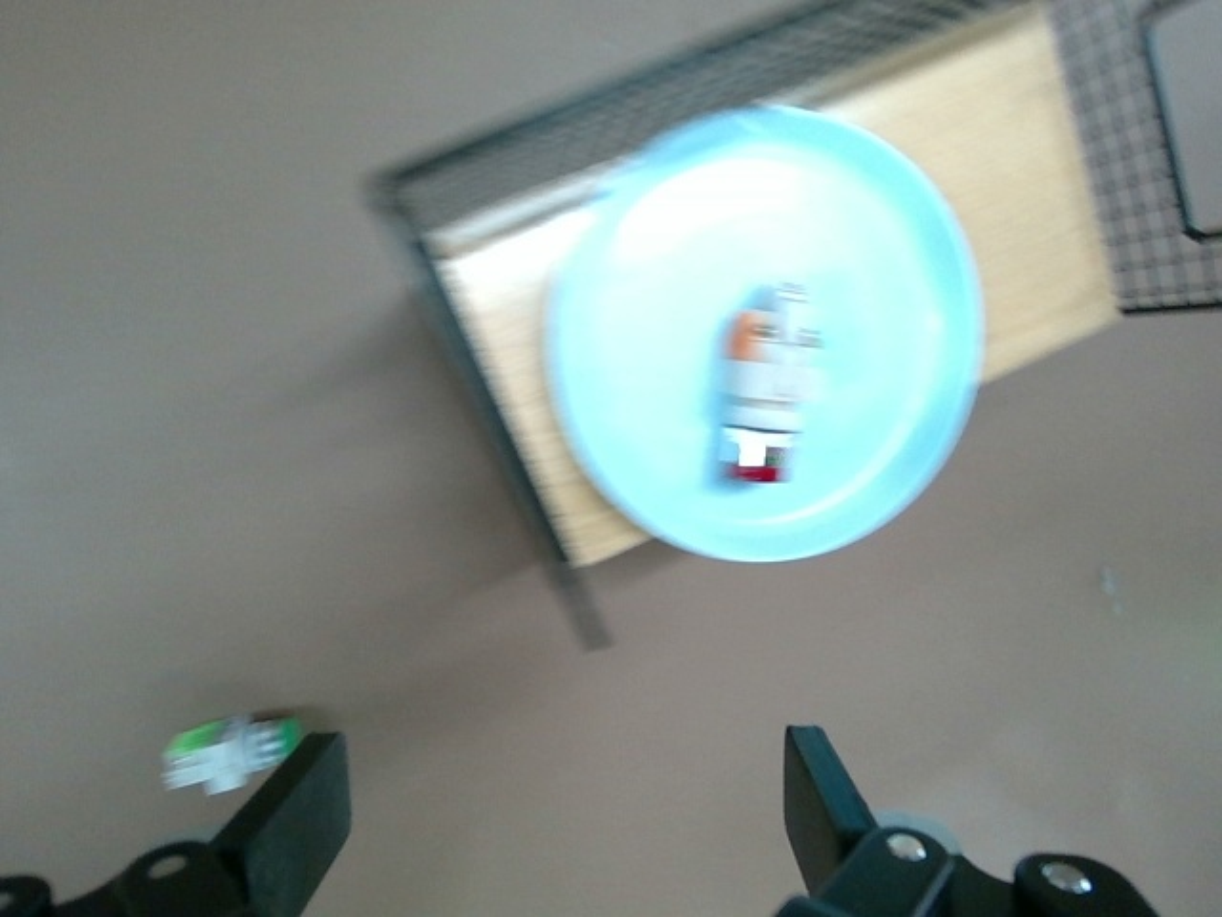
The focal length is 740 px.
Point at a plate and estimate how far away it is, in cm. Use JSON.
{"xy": [745, 201], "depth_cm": 30.6}
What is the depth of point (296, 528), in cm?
45.4
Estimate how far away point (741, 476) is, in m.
0.320
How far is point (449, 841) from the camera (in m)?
0.506
